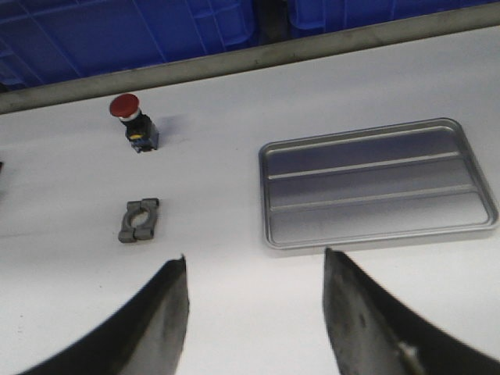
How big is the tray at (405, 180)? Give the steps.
True span ≈ 23.1 cm
Edges: (262, 194), (481, 172)
Apparent span = √((481 − 262)² + (194 − 172)²) = 220 px
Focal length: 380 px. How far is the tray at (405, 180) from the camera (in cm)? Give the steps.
Depth = focal length × true span / apparent span = 380 × 23.1 / 220 = 39.9 cm
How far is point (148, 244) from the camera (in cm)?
44.4
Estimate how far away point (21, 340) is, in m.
0.409
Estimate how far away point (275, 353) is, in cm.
35.0
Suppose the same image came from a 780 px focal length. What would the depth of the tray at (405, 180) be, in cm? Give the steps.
Depth = focal length × true span / apparent span = 780 × 23.1 / 220 = 81.9 cm
